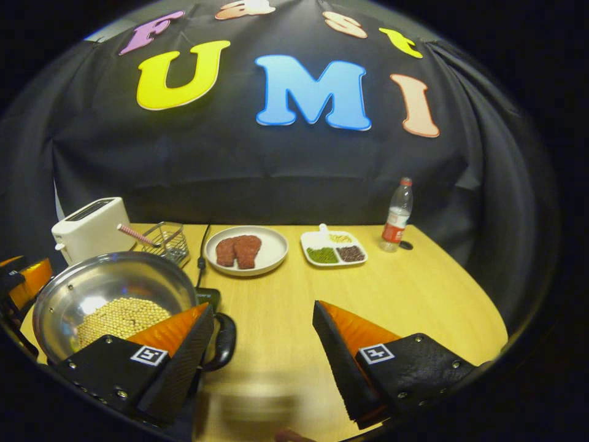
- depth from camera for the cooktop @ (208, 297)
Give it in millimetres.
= 263
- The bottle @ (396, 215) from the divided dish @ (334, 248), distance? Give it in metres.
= 0.195
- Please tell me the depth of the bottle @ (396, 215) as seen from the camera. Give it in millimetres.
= 472
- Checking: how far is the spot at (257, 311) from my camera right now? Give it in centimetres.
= 31.1
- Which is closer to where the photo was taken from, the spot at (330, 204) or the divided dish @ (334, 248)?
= divided dish @ (334, 248)
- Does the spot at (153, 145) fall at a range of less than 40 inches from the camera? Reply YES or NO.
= YES
